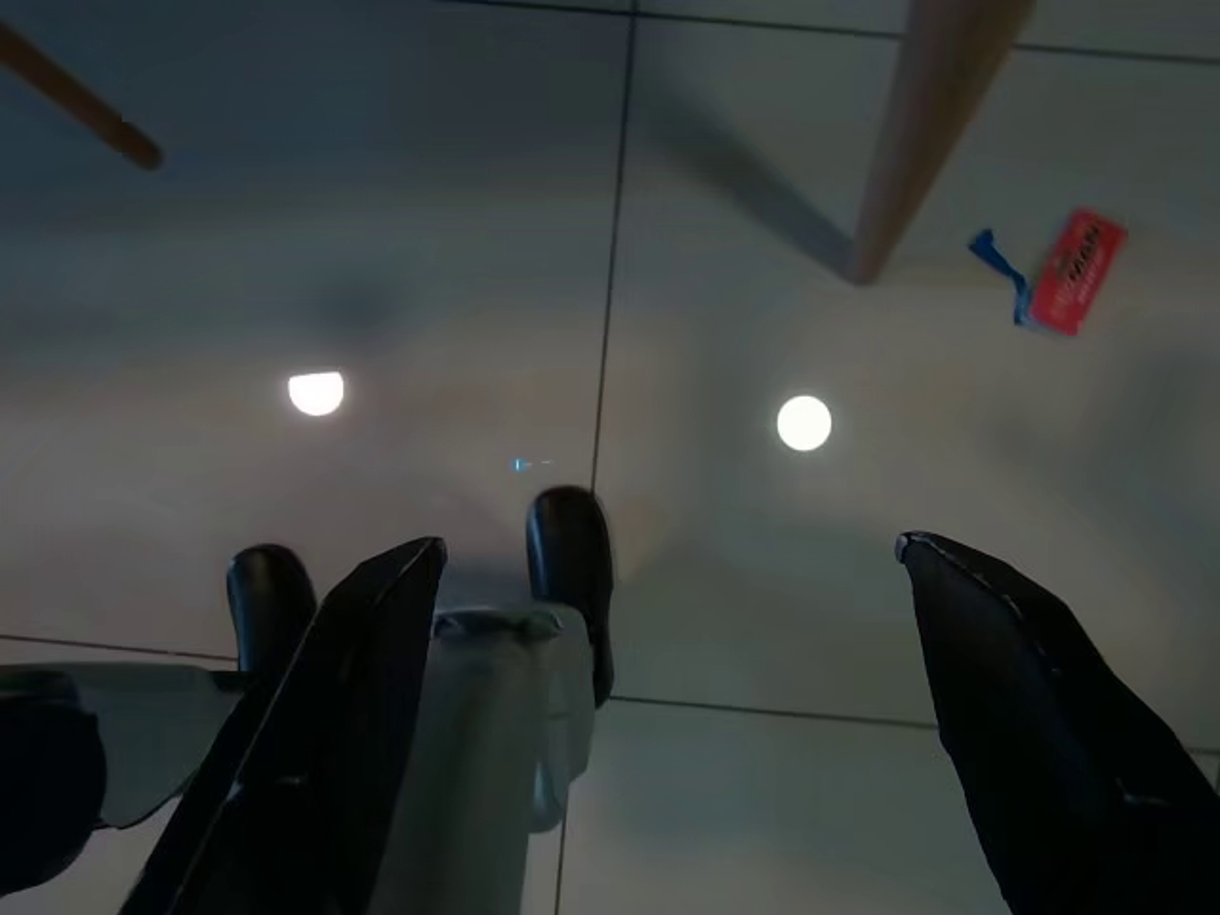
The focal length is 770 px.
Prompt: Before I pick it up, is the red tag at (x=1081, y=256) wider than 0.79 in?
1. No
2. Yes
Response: 2. Yes

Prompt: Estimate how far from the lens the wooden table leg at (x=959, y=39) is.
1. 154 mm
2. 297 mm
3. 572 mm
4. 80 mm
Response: 2. 297 mm

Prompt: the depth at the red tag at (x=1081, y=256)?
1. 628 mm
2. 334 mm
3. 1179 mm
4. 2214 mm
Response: 1. 628 mm

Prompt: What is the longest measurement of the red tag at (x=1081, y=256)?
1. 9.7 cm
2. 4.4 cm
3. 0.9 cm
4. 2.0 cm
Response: 1. 9.7 cm

